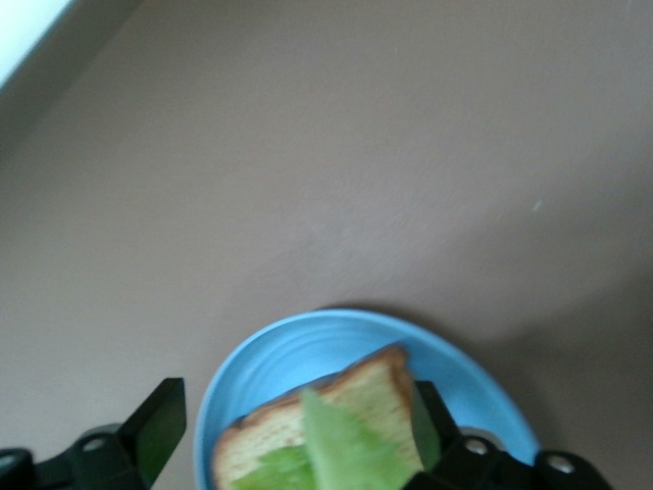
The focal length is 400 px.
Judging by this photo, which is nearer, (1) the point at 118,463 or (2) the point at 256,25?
(1) the point at 118,463

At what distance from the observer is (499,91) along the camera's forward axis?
20.5 cm

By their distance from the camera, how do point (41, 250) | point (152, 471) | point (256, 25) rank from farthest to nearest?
point (41, 250), point (256, 25), point (152, 471)

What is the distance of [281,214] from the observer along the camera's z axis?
254mm

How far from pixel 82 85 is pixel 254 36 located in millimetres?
163

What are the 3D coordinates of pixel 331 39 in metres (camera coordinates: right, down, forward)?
(0.001, -0.126, 0.238)

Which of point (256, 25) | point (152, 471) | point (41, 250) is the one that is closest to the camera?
point (152, 471)

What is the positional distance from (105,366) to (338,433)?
0.719 feet

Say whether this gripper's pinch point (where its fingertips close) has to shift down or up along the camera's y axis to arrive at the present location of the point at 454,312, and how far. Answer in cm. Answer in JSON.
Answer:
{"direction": "up", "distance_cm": 2.3}

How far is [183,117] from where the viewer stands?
11.07 inches

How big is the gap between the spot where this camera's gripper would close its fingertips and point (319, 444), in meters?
0.050

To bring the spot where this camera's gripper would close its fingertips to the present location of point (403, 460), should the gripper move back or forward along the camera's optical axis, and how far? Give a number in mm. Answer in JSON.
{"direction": "forward", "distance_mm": 40}

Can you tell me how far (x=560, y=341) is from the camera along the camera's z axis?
0.650 ft

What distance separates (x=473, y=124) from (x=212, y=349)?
0.726 feet

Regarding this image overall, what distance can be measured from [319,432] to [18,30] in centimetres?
40.2

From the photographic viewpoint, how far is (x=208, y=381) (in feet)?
0.920

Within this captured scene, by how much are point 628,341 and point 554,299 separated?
0.120 feet

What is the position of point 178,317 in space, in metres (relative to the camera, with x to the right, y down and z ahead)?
(-0.111, 0.052, 0.288)

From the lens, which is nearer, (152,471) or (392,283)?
(152,471)

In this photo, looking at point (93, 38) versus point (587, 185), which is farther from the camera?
point (93, 38)

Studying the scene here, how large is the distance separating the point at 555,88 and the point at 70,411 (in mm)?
424

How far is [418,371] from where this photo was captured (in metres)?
0.212

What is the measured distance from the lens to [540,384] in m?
0.202

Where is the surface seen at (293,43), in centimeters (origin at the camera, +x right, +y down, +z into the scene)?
(-2.3, -12.8, 24.7)

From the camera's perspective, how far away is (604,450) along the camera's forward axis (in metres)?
0.193

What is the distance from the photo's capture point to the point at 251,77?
0.851 ft

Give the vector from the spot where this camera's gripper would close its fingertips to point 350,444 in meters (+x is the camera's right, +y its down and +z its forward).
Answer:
(0.021, 0.041, 0.036)
